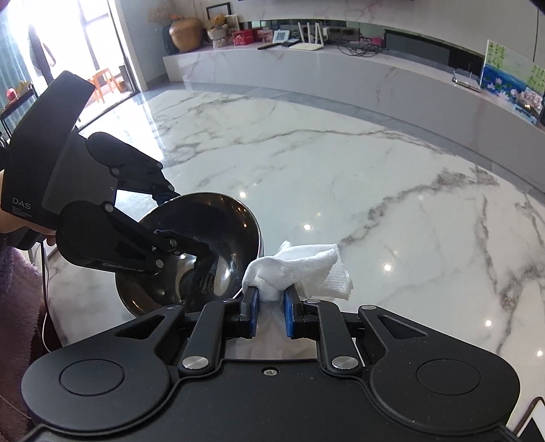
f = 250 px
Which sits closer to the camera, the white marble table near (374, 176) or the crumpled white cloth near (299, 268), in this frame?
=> The crumpled white cloth.
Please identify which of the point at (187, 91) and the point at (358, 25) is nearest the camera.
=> The point at (187, 91).
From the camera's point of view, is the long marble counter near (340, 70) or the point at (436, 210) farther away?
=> The long marble counter near (340, 70).
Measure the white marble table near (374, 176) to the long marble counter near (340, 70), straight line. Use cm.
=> 119.6 cm.
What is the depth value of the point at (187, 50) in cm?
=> 182.2 cm.
